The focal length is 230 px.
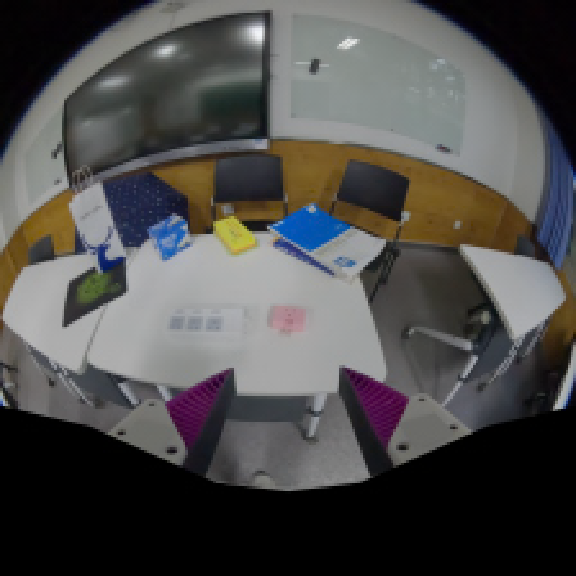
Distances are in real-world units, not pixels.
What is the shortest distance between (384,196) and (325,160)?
528mm

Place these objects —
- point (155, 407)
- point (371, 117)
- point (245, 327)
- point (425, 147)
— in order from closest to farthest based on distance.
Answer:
1. point (155, 407)
2. point (245, 327)
3. point (371, 117)
4. point (425, 147)

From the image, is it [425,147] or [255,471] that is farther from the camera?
[425,147]

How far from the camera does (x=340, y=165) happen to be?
1470 millimetres

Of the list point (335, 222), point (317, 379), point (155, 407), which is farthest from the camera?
point (335, 222)

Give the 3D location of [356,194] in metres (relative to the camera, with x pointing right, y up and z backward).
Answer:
(0.434, 0.594, -1.308)

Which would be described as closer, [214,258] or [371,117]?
[214,258]

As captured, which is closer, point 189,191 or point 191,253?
point 191,253

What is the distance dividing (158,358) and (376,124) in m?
1.80

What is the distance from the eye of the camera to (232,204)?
164.9 centimetres

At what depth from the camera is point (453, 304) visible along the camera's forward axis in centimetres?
157.0

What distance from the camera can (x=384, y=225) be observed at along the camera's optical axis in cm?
187.0

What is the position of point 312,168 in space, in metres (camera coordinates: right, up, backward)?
(0.178, 0.872, -1.486)

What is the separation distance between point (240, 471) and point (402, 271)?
1.93 meters

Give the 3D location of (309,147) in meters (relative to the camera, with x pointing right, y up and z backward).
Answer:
(0.152, 0.981, -1.362)

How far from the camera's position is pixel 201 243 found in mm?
681

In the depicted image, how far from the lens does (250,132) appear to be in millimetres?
1179

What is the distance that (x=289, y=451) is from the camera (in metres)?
0.87

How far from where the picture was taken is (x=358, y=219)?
6.008 ft

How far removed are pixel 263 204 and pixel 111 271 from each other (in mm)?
1312

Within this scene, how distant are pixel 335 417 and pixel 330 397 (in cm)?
12.1

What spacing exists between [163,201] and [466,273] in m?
2.87

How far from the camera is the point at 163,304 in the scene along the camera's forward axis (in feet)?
1.65
